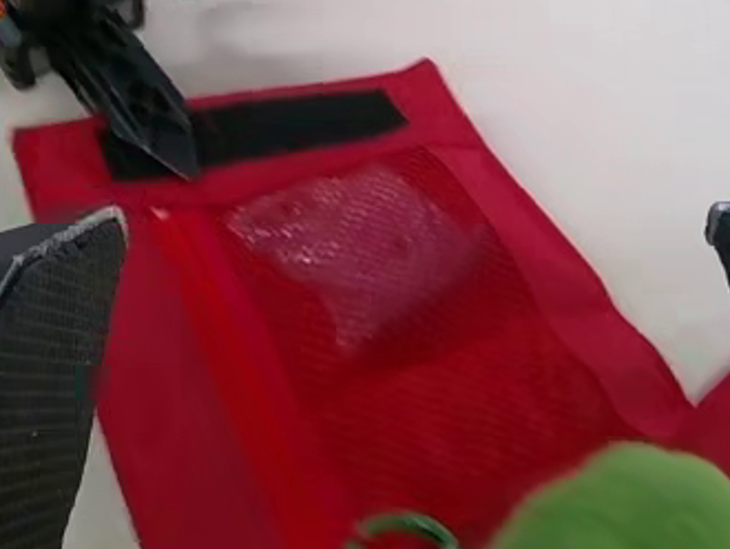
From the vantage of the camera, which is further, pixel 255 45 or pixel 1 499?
pixel 255 45

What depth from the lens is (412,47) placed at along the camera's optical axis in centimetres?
40.7

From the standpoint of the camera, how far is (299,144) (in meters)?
0.34

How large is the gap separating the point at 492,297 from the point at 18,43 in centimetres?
19.4

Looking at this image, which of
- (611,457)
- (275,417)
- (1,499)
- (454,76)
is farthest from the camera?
(454,76)

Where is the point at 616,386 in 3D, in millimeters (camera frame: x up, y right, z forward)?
(-33, 76, 271)

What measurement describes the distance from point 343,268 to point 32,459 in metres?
0.23

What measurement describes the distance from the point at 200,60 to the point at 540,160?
159 mm

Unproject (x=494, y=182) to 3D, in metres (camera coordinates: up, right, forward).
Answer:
(0.036, 0.050, 0.334)

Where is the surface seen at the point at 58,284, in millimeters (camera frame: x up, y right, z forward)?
(-1, -29, 81)

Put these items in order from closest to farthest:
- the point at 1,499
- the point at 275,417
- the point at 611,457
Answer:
the point at 1,499, the point at 611,457, the point at 275,417

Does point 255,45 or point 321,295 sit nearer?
point 321,295

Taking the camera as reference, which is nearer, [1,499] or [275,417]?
[1,499]

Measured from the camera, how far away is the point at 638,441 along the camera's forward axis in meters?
0.26

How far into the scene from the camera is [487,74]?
1.299 ft

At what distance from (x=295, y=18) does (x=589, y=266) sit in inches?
7.82

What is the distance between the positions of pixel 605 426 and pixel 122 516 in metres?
0.14

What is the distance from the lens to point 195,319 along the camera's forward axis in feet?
0.92

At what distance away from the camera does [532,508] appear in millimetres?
180

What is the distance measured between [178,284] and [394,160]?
0.335 ft

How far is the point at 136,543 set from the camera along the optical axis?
0.783 ft

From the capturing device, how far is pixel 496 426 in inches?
10.25

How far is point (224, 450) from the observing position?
25.2 centimetres
